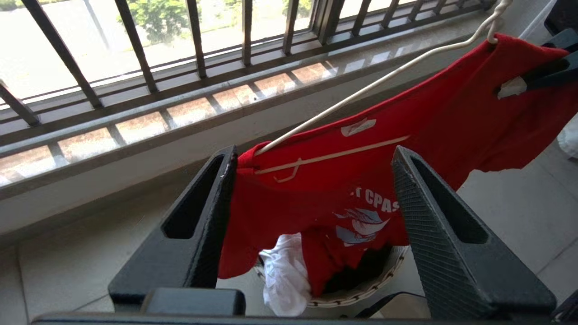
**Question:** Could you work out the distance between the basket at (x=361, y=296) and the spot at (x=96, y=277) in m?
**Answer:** 0.73 m

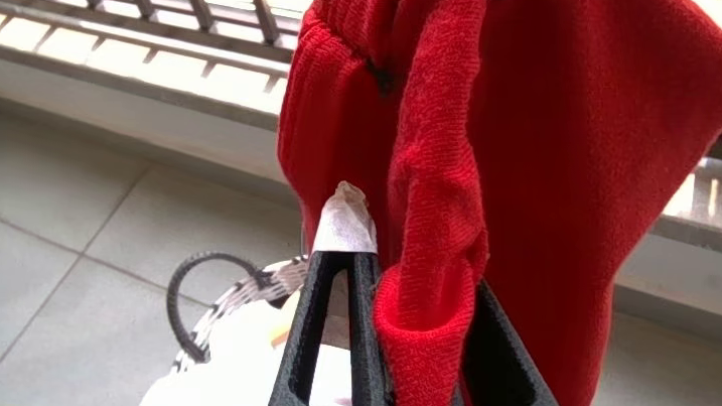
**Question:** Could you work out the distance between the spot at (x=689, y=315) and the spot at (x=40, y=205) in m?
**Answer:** 1.25 m

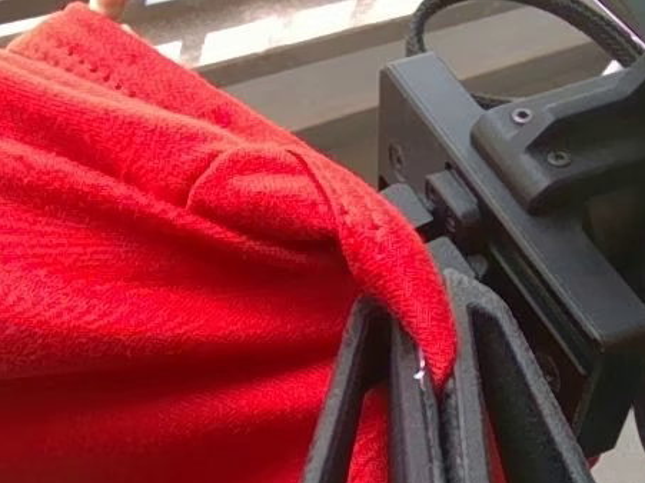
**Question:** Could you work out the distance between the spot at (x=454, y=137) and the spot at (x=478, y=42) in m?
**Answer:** 1.12 m

